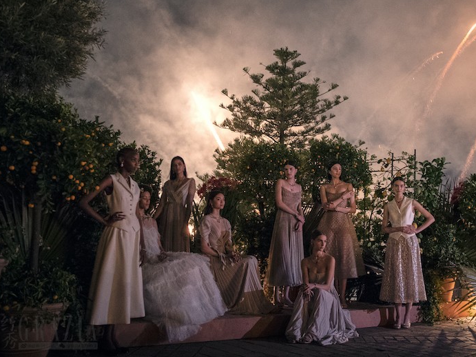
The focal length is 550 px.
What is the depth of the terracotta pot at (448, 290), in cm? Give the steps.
Opposite edges: (447, 278), (447, 302)
Real size ≈ 33.4 cm
Size in the image = 302 - 278 = 24 px
Depth = focal length · real size / size in the image = 550 · 33.4 / 24 = 765.4 cm
